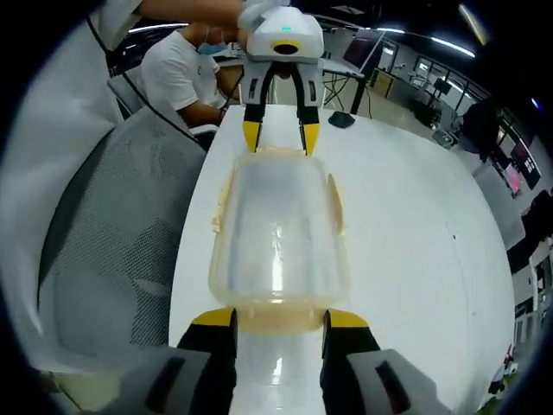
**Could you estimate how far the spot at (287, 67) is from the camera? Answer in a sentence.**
I'd say 174 mm.

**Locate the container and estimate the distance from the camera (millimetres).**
(278, 233), 207 mm

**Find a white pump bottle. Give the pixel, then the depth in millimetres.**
The camera can't see the white pump bottle from here.

